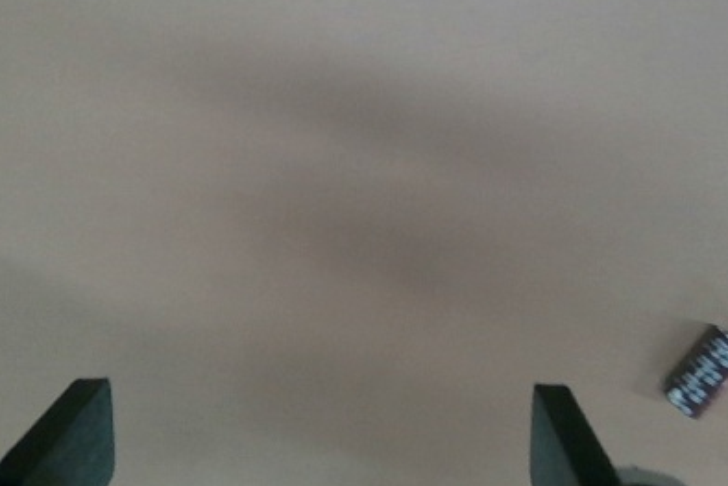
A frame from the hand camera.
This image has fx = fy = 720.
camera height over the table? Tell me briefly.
The camera is at 47 cm.
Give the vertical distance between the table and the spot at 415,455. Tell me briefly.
It's 0 cm up.
